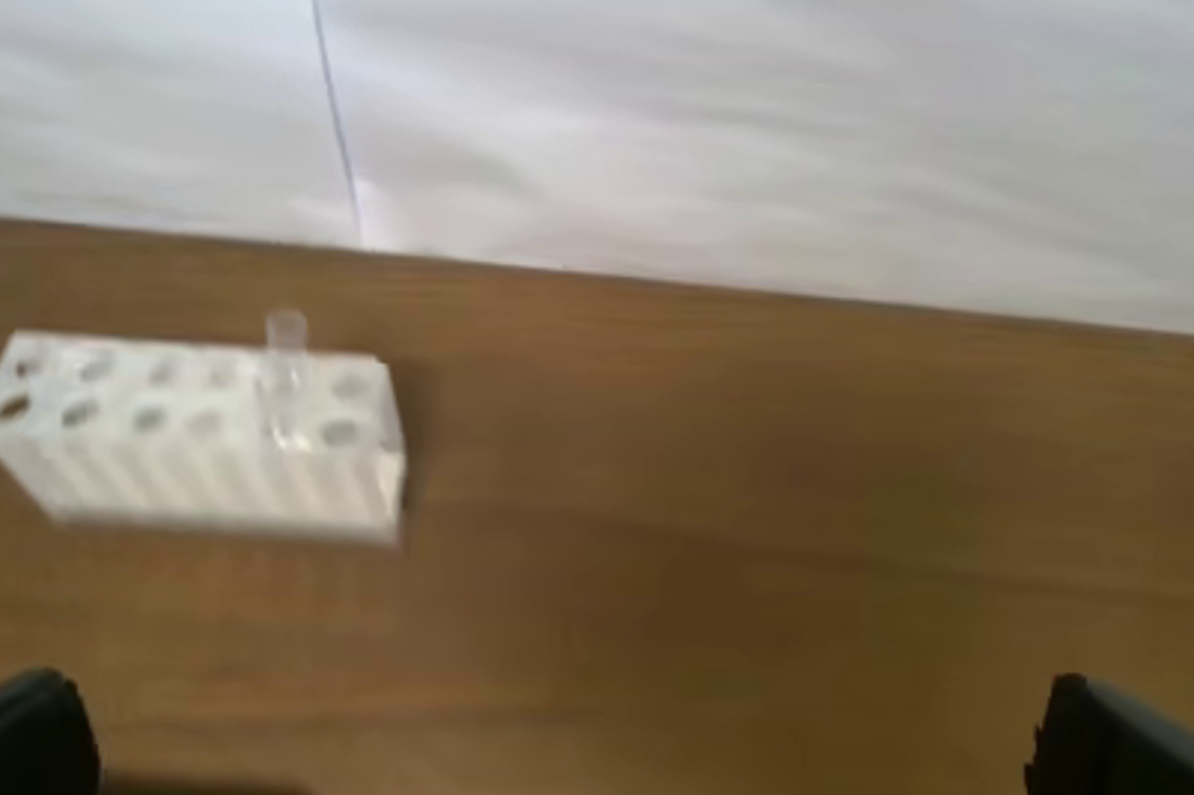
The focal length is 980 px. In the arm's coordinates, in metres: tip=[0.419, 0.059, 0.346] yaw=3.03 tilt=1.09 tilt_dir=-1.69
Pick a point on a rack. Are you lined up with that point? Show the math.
Rack: at (192, 430)
Where the gripper would land if lowered vertically: below the picture
Gap right in the picture: about -0.160 m
Gap up in the picture: about 0.209 m
Picture right, in the arm's axes = (cos(yaw), sin(yaw)) = (cos(3.03), sin(3.03)) = (-0.994, 0.111)
Picture up, in the arm's axes = (-sin(yaw), cos(yaw)) = (-0.111, -0.994)
Move = gap right * picture right + gap up * picture up = -0.160 * (-0.994, 0.111) + 0.209 * (-0.111, -0.994) = (0.136, -0.226) m
Target = tip + move = (0.419, 0.059) + (0.136, -0.226) = (0.555, -0.167) m
Distance to move = sqrt(0.136^2 + (-0.226)^2) = 0.264 m
Lined up (within 0.02 m)? 0.264 >= 0.02, so no
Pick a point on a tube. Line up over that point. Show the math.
Tube: at (287, 367)
Where the gripper would land if lowered vertically: below the picture
Gap right in the picture: about -0.121 m
Gap up in the picture: about 0.238 m
Picture right, in the arm's axes = (cos(yaw), sin(yaw)) = (cos(3.03), sin(3.03)) = (-0.994, 0.111)
Picture up, in the arm's axes = (-sin(yaw), cos(yaw)) = (-0.111, -0.994)
Move = gap right * picture right + gap up * picture up = -0.121 * (-0.994, 0.111) + 0.238 * (-0.111, -0.994) = (0.094, -0.250) m
Target = tip + move = (0.419, 0.059) + (0.094, -0.250) = (0.513, -0.191) m
Distance to move = sqrt(0.094^2 + (-0.250)^2) = 0.267 m
Lined up before the move (within 0.02 m)? 0.267 >= 0.02, so no
